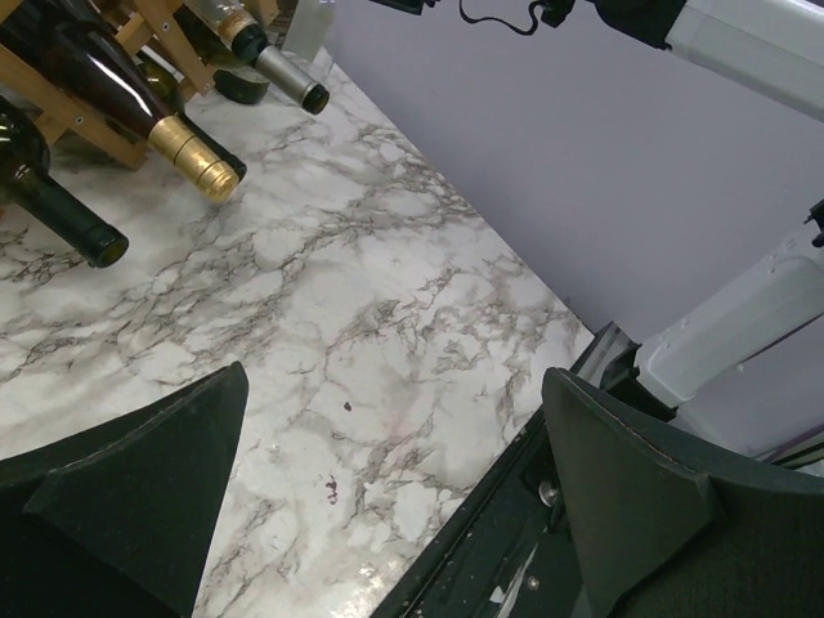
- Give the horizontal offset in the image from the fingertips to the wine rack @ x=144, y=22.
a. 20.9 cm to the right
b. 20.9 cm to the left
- b
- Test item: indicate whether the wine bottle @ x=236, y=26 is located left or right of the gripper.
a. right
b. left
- b
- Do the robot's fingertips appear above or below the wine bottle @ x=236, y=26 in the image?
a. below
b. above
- a
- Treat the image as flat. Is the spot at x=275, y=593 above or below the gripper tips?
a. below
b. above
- a
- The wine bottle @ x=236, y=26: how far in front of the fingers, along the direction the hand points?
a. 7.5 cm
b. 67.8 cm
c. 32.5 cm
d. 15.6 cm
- c
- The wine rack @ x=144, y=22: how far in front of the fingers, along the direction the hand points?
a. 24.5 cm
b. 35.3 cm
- b
